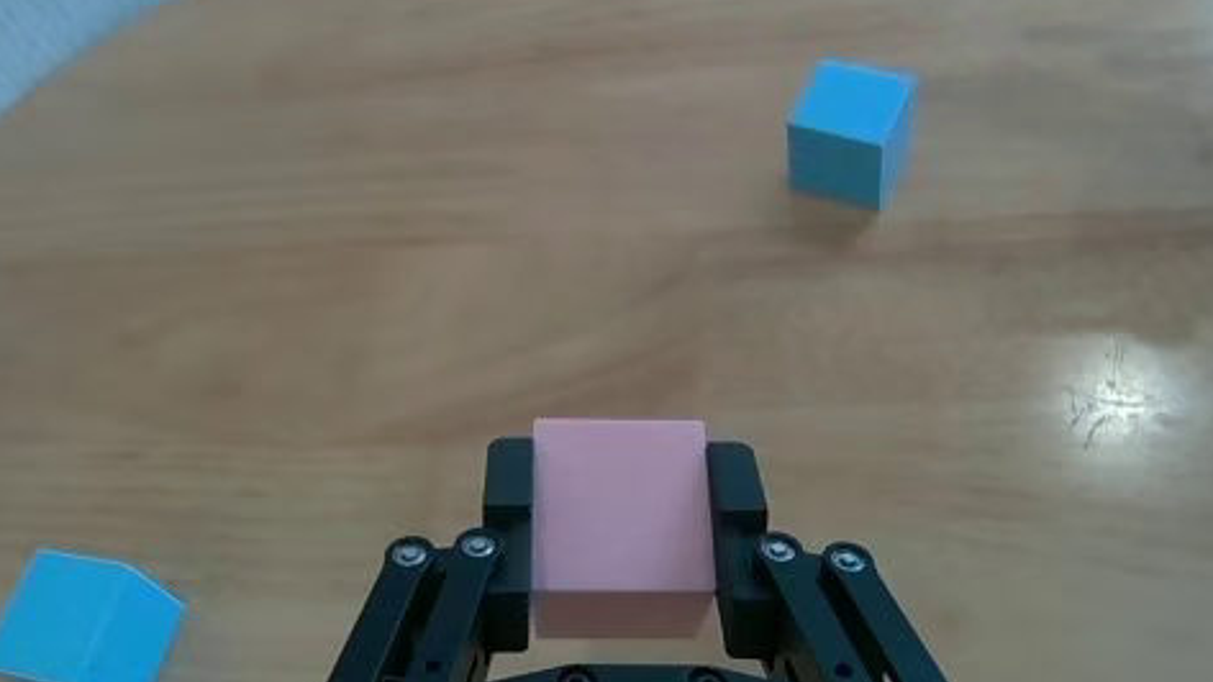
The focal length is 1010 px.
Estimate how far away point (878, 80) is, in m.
0.31
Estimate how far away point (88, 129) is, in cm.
42.8
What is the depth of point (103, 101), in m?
0.44
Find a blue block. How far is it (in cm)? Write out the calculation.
Location: (88, 626)
Edge pixels: (10, 602), (165, 653)
Size in pixels = sqrt((165 - 10)^2 + (653 - 602)^2) = 163 px
Real size: about 4.1 cm
Depth = focal length * real size / size in pixels = 1010 * 4.1 / 163 = 25.4 cm
